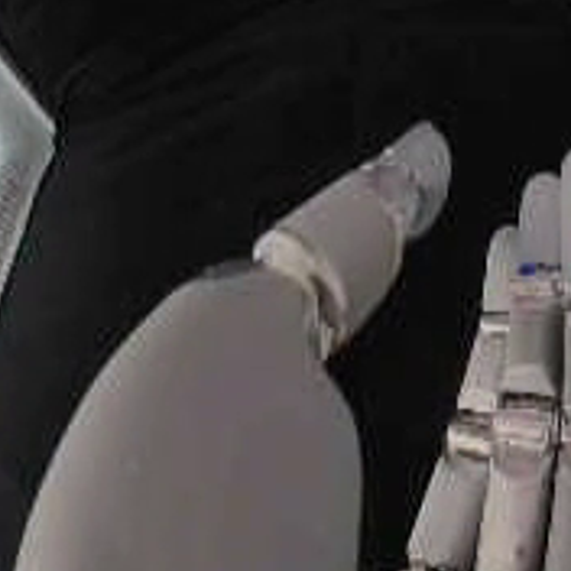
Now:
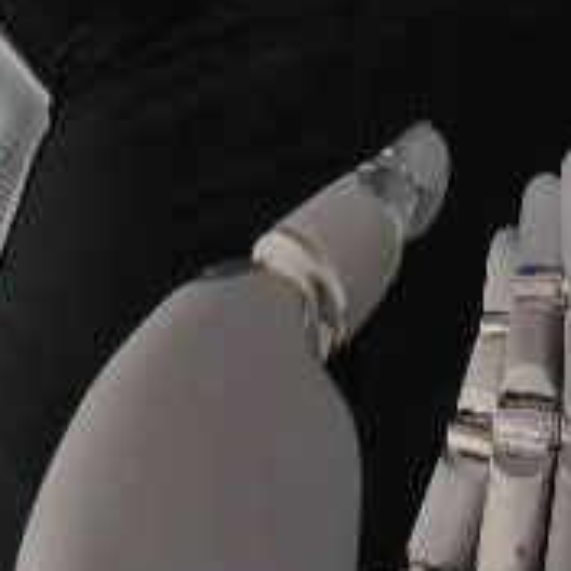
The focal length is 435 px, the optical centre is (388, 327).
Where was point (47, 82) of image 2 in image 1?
[52, 113]
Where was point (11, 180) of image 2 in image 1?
[14, 210]
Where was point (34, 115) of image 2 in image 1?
[38, 145]
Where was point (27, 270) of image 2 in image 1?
[31, 298]
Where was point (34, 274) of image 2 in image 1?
[38, 301]
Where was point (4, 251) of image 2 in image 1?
[8, 278]
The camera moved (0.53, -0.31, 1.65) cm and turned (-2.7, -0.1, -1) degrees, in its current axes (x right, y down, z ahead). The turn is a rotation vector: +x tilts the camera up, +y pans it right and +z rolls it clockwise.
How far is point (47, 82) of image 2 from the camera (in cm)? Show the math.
Same point in image 1: (52, 113)
Lens distortion: too large to triangulate
Estimated depth ≈ 127.4 cm
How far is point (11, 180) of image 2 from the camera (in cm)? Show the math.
Same point in image 1: (14, 210)
Lens distortion: too large to triangulate
Estimated depth ≈ 117.5 cm
